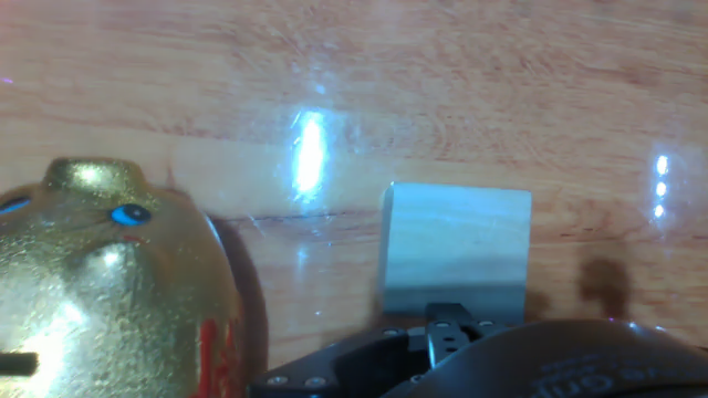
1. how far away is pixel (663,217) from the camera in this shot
Roughly 0.277 meters.
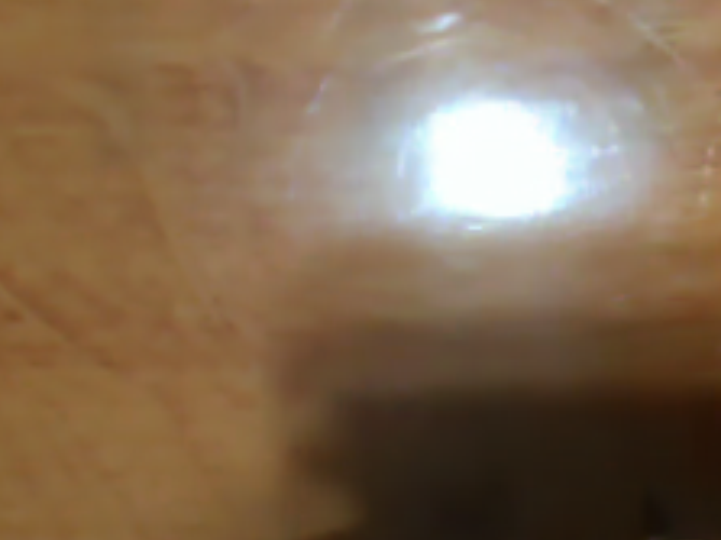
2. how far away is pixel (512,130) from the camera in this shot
Roughly 0.250 meters.
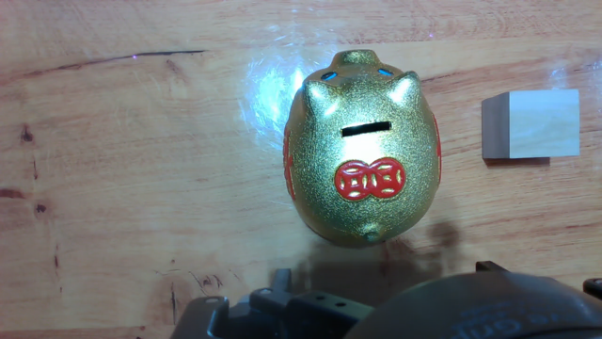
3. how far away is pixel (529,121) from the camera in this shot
Roughly 0.365 meters.
